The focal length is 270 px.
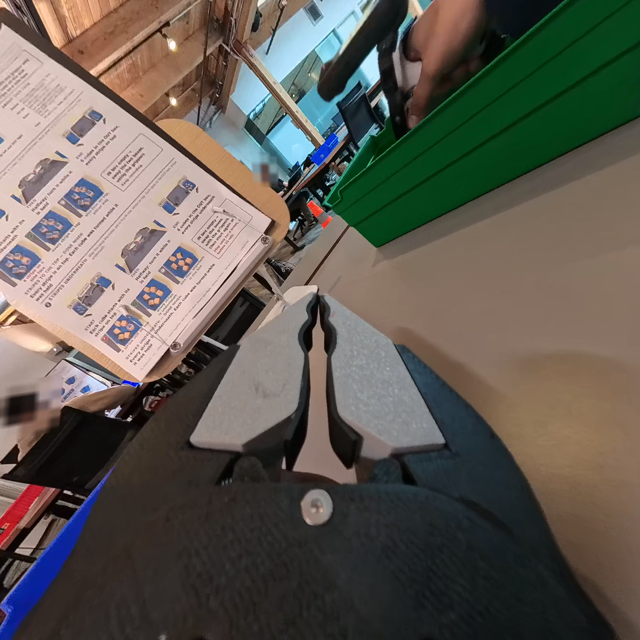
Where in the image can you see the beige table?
[502,311]

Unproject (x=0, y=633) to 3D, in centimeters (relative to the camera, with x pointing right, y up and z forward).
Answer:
(-28.3, -27.8, 23.8)

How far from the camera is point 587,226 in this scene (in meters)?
0.177

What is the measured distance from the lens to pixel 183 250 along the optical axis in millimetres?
378

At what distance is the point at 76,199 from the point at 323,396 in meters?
0.410

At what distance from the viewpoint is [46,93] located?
0.360 metres

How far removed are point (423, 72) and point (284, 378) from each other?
36.7cm

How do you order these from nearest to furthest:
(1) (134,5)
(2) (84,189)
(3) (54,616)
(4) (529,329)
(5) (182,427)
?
1. (3) (54,616)
2. (5) (182,427)
3. (4) (529,329)
4. (2) (84,189)
5. (1) (134,5)

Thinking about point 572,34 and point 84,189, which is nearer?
point 572,34

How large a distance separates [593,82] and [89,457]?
238.7 centimetres

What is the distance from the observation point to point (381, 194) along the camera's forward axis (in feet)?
1.059

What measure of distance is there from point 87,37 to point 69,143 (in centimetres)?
454.4

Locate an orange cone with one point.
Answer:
[320,216]

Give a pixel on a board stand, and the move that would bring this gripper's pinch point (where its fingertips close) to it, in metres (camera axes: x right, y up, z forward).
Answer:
(121, 225), offset (-0.268, 0.114, 0.210)

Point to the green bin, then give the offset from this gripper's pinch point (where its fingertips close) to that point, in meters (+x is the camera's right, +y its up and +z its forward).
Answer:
(485, 166), offset (0.162, 0.136, 0.111)

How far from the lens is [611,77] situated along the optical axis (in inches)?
7.44

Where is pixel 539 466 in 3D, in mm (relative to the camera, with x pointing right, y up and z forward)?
(99, -66, 122)

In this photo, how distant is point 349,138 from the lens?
8.906 feet

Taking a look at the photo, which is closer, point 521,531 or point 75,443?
point 521,531

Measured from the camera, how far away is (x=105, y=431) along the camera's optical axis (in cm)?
167.4

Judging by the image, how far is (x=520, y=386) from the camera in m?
0.147
